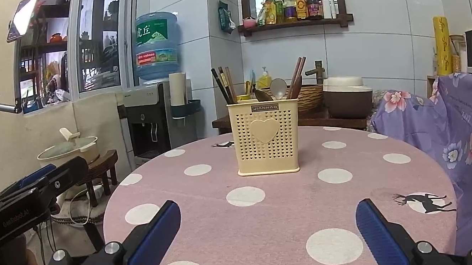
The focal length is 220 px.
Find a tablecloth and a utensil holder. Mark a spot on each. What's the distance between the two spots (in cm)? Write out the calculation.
Tablecloth: pixel (278, 229), depth ≈ 28.2 cm
Utensil holder: pixel (267, 138), depth ≈ 44.0 cm
Offset across the image ≈ 12.5 cm
Depth offset = 44.0 - 28.2 = 15.8 cm
Straight-line distance = sqrt(offset across the image^2 + depth offset^2) = sqrt(12.5^2 + 15.8^2) = 20.1 cm
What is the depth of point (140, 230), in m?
0.08
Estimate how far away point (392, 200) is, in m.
0.31
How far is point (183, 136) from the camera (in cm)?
117.2
